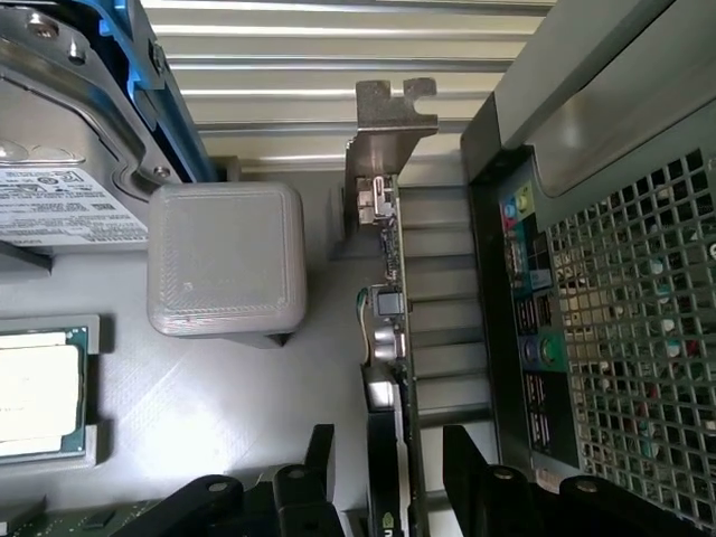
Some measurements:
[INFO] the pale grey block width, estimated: 2.8 centimetres
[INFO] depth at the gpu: 14.3 centimetres
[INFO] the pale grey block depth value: 7.8 centimetres
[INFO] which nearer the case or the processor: the case
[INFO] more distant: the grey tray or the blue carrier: the grey tray
